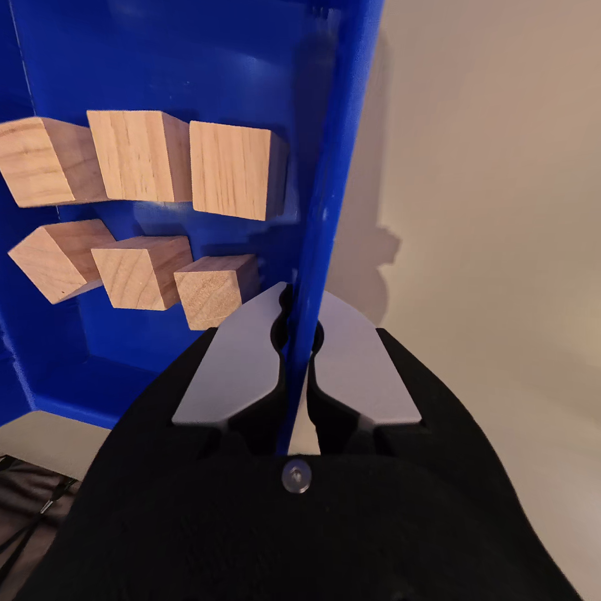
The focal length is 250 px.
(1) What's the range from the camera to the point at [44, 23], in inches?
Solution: 5.5 inches
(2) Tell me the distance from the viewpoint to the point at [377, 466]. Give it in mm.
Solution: 52 millimeters
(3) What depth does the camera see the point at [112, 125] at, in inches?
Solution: 4.8 inches
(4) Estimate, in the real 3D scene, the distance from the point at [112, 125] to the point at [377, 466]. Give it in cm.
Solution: 17.3 centimeters
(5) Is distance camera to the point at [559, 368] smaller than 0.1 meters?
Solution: no
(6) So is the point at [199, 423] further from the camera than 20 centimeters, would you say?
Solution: no
